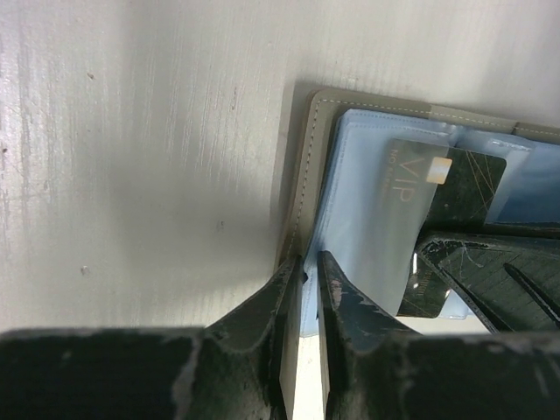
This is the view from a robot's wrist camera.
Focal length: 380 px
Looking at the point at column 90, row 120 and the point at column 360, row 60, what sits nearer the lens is the point at column 90, row 120.
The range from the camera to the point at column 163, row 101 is 107 millimetres.
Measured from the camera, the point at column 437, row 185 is 148 millimetres away.
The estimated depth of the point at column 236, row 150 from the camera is 120 millimetres.
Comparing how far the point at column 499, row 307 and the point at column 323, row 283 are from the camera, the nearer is the point at column 323, row 283.
